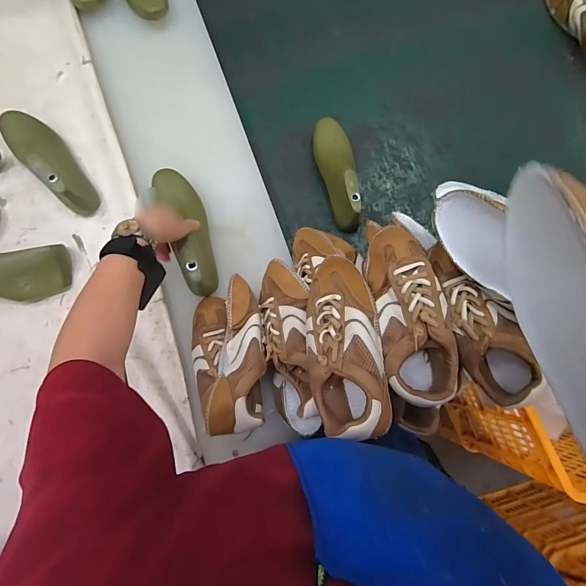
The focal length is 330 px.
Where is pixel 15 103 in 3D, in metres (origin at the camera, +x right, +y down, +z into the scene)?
(-0.521, -0.357, 0.629)

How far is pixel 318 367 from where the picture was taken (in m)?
0.406

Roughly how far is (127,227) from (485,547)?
0.456 m

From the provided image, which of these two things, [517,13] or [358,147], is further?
[517,13]

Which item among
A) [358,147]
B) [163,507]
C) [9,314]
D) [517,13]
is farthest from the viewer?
[517,13]

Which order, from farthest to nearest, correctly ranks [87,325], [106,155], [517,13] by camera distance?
[517,13], [106,155], [87,325]

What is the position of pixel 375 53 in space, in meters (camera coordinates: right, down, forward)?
(0.195, -0.564, 0.787)

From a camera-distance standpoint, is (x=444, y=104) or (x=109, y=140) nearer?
(x=109, y=140)

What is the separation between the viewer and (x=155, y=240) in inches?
16.91

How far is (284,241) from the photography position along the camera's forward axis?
60.4cm

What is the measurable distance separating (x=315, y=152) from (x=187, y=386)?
49.9cm

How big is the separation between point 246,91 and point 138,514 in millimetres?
744

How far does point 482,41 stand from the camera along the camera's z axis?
30.77 inches

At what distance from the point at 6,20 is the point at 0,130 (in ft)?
0.915

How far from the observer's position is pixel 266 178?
0.667 metres

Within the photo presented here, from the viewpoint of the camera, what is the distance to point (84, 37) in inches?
26.31

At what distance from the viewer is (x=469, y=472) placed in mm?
1279

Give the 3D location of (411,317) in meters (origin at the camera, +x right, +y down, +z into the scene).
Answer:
(0.140, 0.029, 0.396)

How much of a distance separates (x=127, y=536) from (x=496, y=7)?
117.0cm

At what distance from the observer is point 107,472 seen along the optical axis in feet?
0.697

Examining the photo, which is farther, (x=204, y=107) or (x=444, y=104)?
(x=444, y=104)

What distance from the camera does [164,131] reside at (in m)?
0.642

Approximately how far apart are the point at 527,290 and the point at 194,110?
656mm
